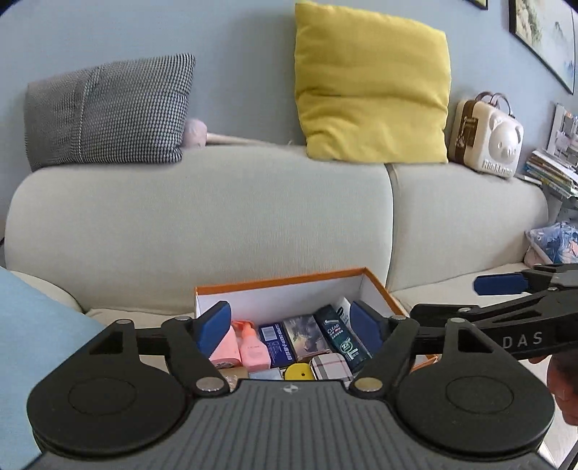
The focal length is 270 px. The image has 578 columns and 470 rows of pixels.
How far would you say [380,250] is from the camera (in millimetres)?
576

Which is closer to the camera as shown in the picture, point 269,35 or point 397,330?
point 397,330

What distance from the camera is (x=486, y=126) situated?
533mm

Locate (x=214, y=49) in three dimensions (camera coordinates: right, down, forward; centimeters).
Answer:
(-16.5, -40.9, 44.7)

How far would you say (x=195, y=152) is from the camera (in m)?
0.452

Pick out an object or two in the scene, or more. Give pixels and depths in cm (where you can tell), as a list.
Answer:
- dark shampoo bottle [341,340]: 41.1 cm
- plaid case [331,366]: 36.1 cm
- grey checked cushion [108,112]: 35.7 cm
- yellow cushion [372,98]: 49.6 cm
- pig-shaped case [486,139]: 54.5 cm
- orange-rimmed white box [278,281]

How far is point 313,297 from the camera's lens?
1.478ft

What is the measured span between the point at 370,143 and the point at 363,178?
0.076 metres

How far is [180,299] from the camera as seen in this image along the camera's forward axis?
468mm

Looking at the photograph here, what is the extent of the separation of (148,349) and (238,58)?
57.8 cm

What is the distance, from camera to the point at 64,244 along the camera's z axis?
13.62 inches

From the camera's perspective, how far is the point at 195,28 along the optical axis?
0.416m

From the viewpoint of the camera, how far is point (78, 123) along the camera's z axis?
34.7 centimetres

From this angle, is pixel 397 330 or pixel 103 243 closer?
pixel 397 330

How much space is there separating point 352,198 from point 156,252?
15.27 inches

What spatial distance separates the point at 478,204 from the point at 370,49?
464 mm

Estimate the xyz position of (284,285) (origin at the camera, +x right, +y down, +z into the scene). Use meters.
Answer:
(-0.014, 0.062, 0.422)
